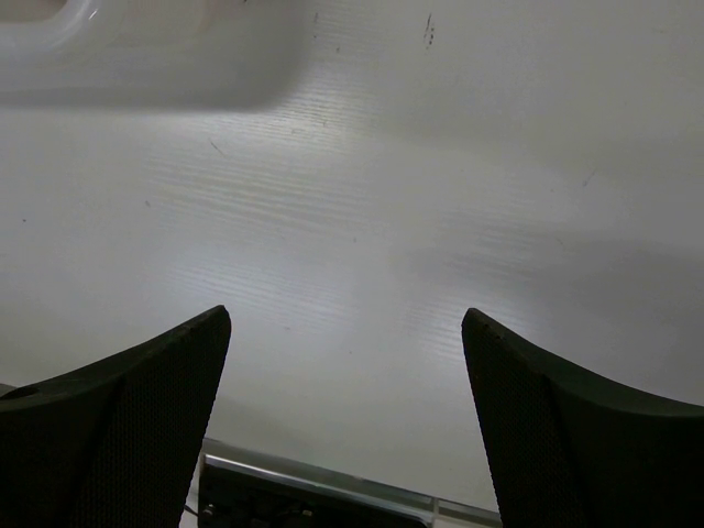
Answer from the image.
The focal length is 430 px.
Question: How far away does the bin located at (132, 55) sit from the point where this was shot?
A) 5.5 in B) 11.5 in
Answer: B

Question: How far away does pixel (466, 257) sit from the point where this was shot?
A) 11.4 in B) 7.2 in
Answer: A

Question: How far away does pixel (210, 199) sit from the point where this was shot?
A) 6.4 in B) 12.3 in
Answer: B

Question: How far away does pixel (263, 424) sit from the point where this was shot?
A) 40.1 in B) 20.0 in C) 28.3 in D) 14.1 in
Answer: D

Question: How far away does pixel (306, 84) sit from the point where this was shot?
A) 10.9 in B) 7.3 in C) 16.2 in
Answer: A

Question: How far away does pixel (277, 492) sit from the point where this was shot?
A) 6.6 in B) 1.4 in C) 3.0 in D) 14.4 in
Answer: D

